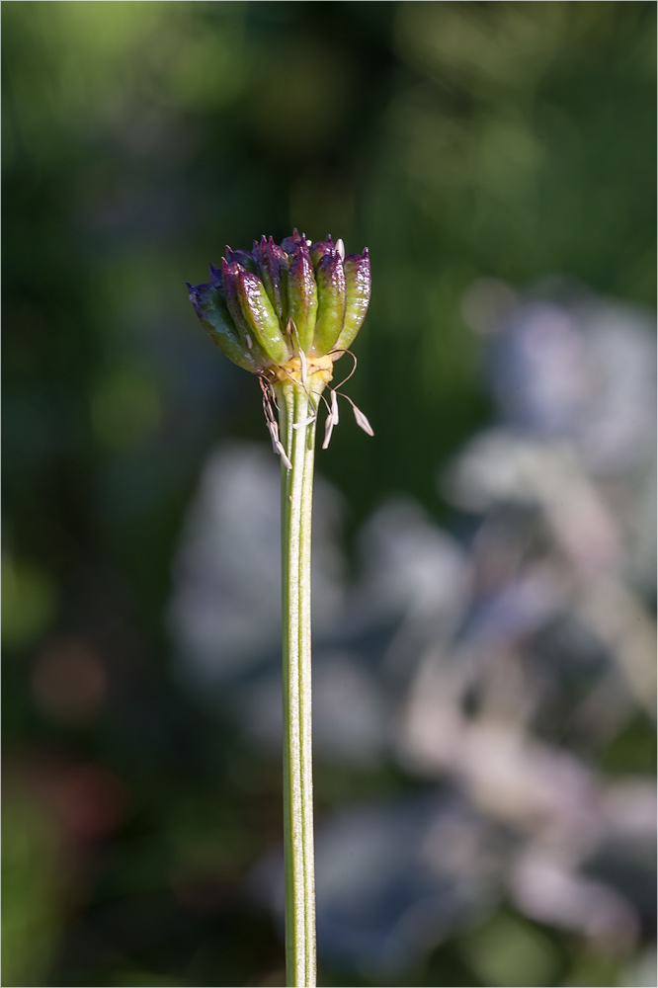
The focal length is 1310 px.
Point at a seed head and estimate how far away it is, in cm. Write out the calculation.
Location: (285, 301)
Edge pixels: (200, 319), (370, 284)
Size in pixels = sqrt((370 - 200)^2 + (319 - 284)^2) = 174 px
Actual size ≈ 2.5 cm
Depth = focal length * actual size / size in pixels = 1310 * 2.5 / 174 = 18.8 cm
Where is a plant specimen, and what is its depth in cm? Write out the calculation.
Location: (294, 378)
Edge pixels: (294, 230), (306, 983)
Size in pixels = sqrt((306 - 294)^2 + (983 - 230)^2) = 753 px
Actual size ≈ 10.6 cm
Depth = focal length * actual size / size in pixels = 1310 * 10.6 / 753 = 18.4 cm
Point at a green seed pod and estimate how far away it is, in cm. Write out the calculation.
Location: (301, 296)
Edge pixels: (300, 240), (304, 353)
Size in pixels = sqrt((304 - 300)^2 + (353 - 240)^2) = 113 px
Actual size ≈ 1.6 cm
Depth = focal length * actual size / size in pixels = 1310 * 1.6 / 113 = 18.5 cm
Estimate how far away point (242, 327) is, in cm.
18.6
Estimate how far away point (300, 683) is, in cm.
16.9
